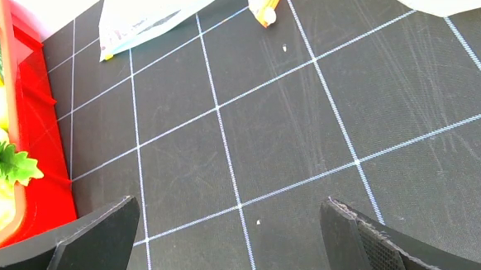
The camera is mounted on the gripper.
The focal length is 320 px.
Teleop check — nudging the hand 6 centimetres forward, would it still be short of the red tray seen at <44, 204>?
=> yes
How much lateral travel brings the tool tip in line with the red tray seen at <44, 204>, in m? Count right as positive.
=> -0.192
